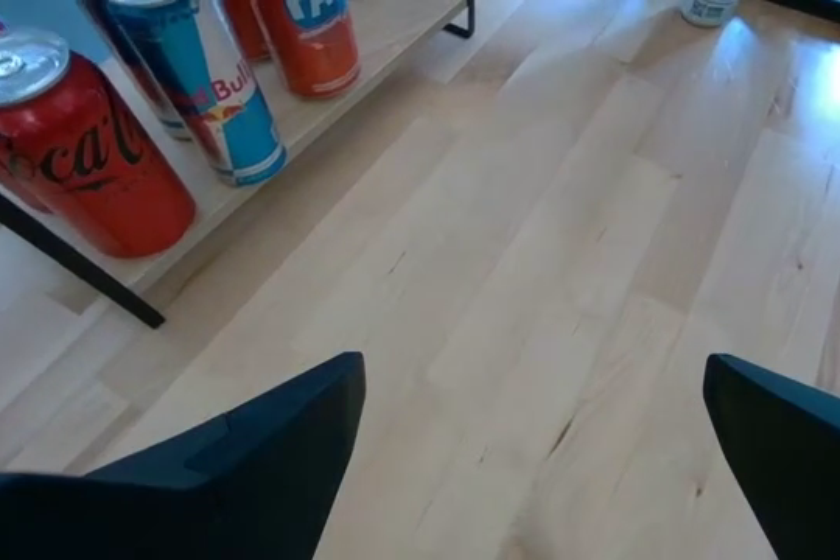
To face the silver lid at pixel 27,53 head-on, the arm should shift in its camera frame up.
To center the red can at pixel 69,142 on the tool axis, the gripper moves twenty-one centimetres to the left and four centimetres up.
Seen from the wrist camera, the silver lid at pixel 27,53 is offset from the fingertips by twenty-three centimetres to the left.
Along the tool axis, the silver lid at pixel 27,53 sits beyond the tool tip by sixteen centimetres.
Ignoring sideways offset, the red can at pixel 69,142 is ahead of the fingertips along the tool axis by fifteen centimetres.
